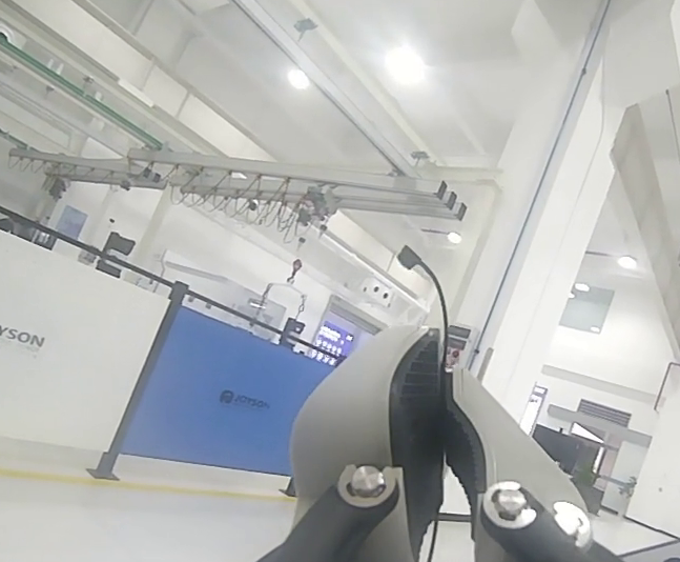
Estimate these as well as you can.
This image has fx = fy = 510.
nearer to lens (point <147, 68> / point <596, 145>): Point <596, 145>
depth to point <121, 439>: 3.05 metres
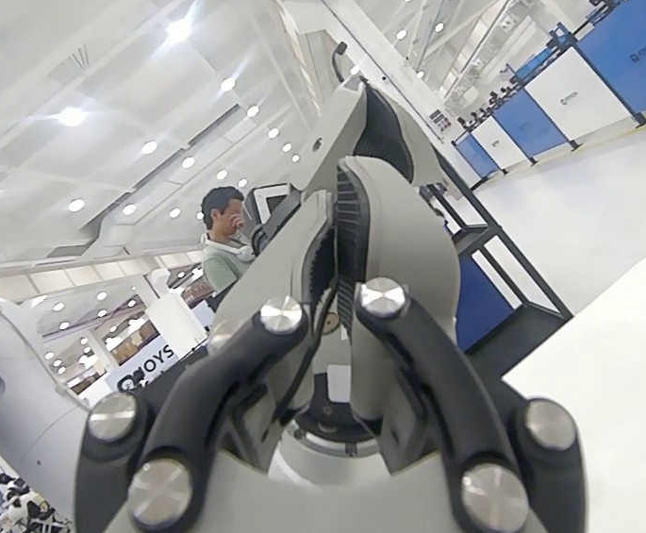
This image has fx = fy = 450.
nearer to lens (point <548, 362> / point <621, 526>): Point <621, 526>
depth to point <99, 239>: 6.33 metres
